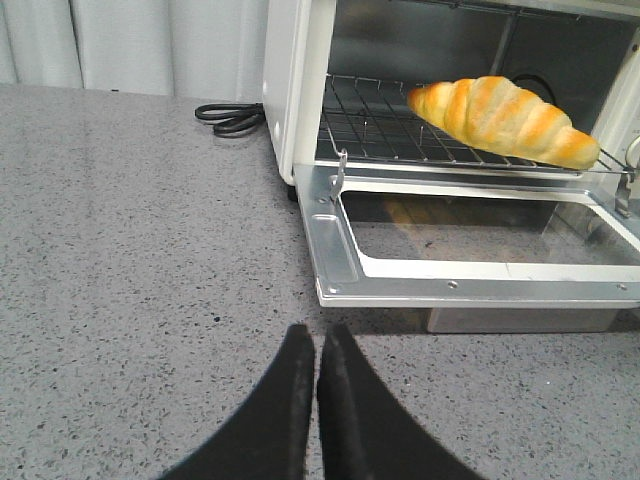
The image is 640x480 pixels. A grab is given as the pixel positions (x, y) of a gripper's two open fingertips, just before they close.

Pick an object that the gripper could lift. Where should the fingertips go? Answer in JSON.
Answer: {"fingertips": [[322, 190], [354, 178]]}

